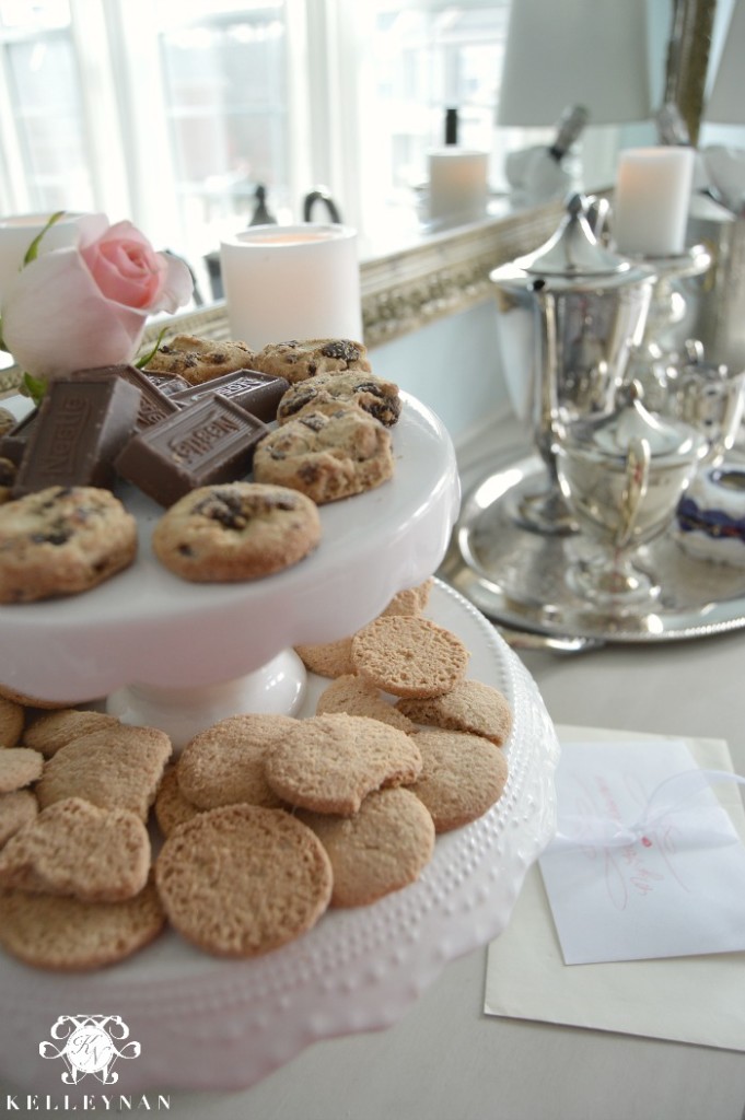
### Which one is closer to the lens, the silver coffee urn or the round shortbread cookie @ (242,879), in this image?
round shortbread cookie

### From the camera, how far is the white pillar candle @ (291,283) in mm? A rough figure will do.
604

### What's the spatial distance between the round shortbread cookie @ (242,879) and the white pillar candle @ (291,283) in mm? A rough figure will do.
317

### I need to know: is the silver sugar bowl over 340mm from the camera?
yep

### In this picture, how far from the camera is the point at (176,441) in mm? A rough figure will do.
413

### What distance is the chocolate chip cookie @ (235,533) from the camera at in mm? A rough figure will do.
391

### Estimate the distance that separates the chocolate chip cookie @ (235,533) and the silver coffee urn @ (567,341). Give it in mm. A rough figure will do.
430

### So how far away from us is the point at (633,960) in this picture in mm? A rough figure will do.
513

